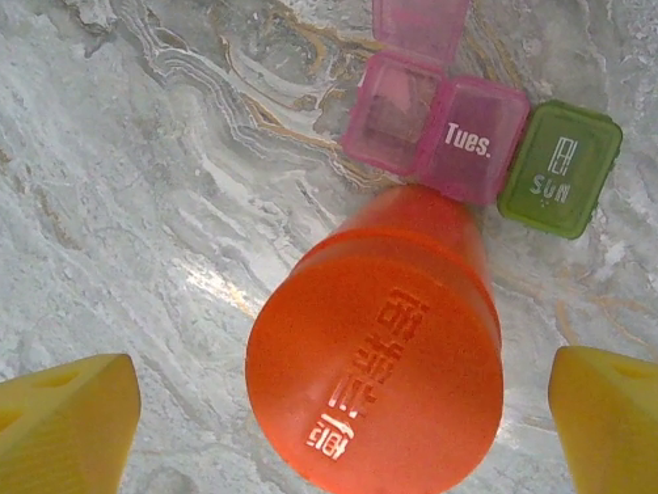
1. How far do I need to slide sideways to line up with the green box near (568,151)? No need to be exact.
right by 7 cm
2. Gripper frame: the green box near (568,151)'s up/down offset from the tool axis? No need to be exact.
up by 1 cm
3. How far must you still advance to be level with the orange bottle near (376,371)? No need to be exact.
1 cm
